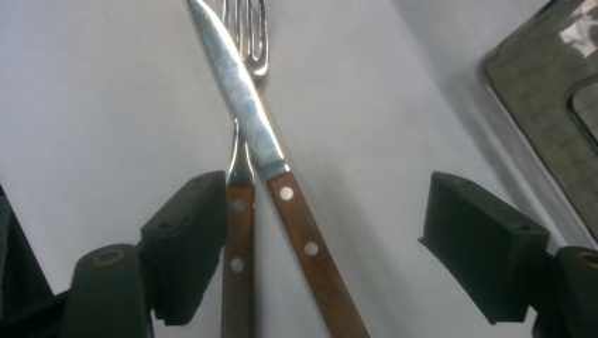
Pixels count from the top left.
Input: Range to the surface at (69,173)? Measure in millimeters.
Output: ~154 millimetres
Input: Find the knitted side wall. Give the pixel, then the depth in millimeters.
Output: knitted side wall not visible
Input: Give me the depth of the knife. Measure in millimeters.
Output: ~143 millimetres
